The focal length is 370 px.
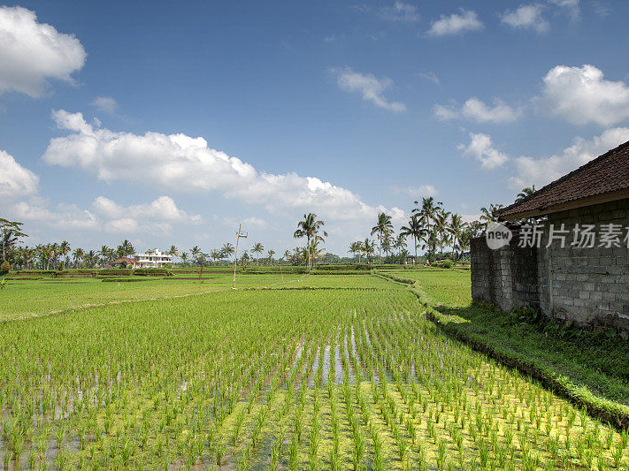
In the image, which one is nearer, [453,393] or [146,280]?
[453,393]

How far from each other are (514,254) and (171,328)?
935 centimetres

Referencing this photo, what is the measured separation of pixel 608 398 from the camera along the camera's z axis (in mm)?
4111

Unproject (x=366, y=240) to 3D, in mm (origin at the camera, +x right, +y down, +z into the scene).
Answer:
(11103, 1182, 77882)

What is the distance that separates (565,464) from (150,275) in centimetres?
4961

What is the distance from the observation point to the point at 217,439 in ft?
12.1

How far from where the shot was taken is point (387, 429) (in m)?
3.94

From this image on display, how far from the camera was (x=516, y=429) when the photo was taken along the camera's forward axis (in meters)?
3.80

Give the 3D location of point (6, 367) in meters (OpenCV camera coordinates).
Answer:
(-4.97, 2.14, 6.20)

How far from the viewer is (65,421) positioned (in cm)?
416

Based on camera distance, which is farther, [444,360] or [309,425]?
[444,360]

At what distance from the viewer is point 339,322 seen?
10845mm

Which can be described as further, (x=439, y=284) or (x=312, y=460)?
(x=439, y=284)

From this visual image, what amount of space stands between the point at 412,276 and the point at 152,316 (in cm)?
2725

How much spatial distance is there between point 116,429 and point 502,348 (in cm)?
609

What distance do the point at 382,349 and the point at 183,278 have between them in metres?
38.7

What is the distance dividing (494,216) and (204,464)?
908 cm

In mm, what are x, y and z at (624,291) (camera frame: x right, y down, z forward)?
(5466, 988, 6338)

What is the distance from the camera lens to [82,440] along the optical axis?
3.66 m

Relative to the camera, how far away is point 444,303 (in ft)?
43.8

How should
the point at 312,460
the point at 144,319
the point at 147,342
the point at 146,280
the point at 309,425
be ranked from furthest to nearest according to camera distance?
the point at 146,280 > the point at 144,319 > the point at 147,342 > the point at 309,425 > the point at 312,460

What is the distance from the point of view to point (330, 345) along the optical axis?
790 centimetres

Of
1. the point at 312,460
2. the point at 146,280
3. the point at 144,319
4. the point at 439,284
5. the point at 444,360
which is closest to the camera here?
the point at 312,460
